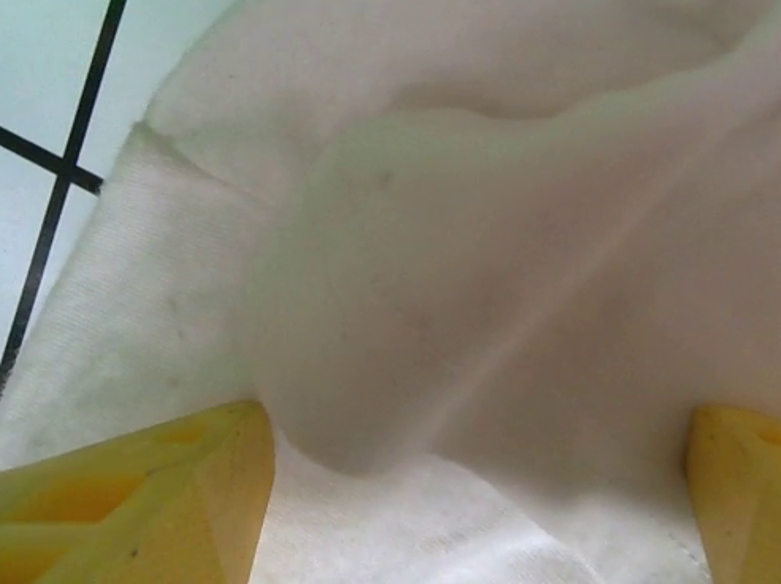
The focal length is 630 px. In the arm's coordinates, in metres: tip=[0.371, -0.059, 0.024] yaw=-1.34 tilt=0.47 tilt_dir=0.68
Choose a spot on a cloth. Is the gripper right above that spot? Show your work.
Cloth: pixel (575, 141)
Where the gripper would land: (492, 410)
Gap right in the image ≈ 0.013 m
Gap up in the image ≈ 0.044 m
Image right, in the arm's axes = (cos(yaw), sin(yaw)) = (cos(-1.34), sin(-1.34)) = (0.229, -0.973)
Image up, in the arm's axes = (-sin(yaw), cos(yaw)) = (0.973, 0.229)
Move = gap right × image right + gap up × image up = 0.013 × (0.229, -0.973) + 0.044 × (0.973, 0.229) = (0.046, -0.003) m
Goal = tip + move = (0.371, -0.059) + (0.046, -0.003) = (0.417, -0.062) m
Distance to move = √(0.046² + (-0.003)²) = 0.046 m
Lined up (within 0.02 m)? 0.046 ≥ 0.02, so no
